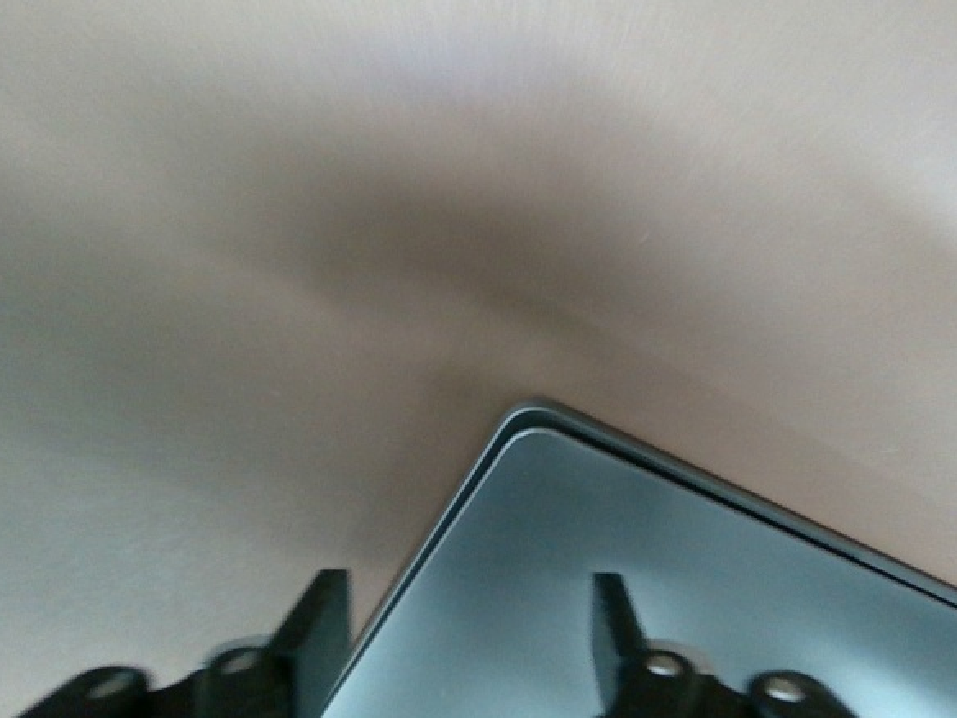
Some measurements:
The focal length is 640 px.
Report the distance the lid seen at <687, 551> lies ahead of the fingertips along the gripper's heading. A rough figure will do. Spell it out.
Three centimetres.
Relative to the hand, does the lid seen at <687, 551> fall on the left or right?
Right.
